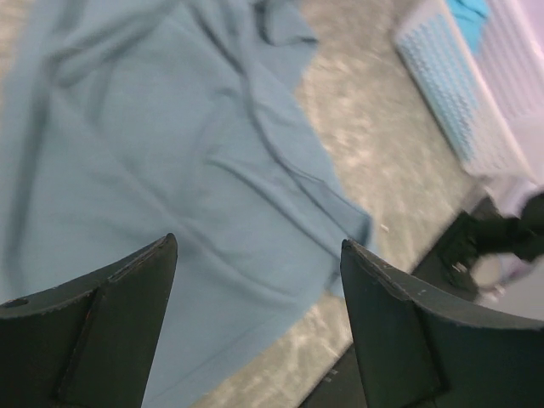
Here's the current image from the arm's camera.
Relative to the camera, pixel (511, 272) sits at a depth of 24 inches.
Depth-wise, of pixel (68, 319) and pixel (206, 154), the nearer is pixel (68, 319).
From the viewpoint of this photo, pixel (253, 93) is 15 inches away.
Pixel (274, 294) has a depth from the camera of 14 inches.
Of pixel (450, 254) and pixel (122, 229), the lower depth value goes to pixel (122, 229).
The distance separating pixel (206, 154) and pixel (274, 294) is roughly 6 inches.
